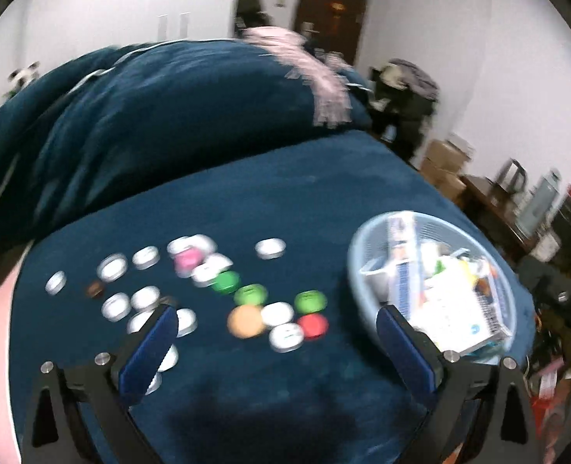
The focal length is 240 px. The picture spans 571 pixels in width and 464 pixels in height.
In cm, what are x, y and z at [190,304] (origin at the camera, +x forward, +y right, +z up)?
(27.2, -11.9, -9.0)

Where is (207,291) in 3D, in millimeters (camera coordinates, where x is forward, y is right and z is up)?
(289, -100, -77)

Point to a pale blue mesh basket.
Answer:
(362, 260)

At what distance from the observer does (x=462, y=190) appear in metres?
1.053

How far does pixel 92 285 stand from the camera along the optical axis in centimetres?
24.9

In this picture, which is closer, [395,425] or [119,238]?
[395,425]

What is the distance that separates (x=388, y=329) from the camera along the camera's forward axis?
0.091 meters

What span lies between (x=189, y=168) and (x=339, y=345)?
44.9 centimetres

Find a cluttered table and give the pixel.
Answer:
(510,215)

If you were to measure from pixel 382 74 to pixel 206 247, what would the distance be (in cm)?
168.9

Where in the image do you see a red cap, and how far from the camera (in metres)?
(313, 326), 0.253 metres

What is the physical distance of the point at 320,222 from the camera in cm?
41.3

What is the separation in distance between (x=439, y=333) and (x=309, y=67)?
0.696 metres

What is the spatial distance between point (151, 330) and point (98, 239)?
0.379 metres

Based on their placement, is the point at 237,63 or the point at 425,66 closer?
the point at 237,63

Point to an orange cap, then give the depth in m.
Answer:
(246, 320), 0.248 m

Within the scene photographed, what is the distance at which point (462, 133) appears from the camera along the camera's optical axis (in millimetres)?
1254

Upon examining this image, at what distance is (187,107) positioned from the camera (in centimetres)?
40.4

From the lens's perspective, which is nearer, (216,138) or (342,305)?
(342,305)

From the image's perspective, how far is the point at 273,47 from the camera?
0.592 meters

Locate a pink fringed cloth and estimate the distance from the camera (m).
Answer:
(320,85), 0.589 m

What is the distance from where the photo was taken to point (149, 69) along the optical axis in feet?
1.190
